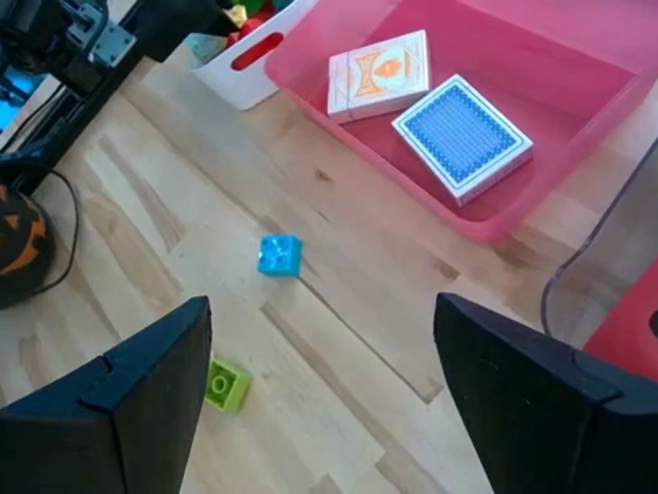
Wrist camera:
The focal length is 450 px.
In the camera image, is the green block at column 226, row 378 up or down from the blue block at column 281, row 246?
down

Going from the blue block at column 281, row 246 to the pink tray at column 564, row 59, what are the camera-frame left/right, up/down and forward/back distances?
223 millimeters right, 147 millimeters up, 39 millimeters back

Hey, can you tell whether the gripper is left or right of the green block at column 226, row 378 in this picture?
right

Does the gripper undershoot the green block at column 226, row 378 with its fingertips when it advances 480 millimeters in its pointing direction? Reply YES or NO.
NO

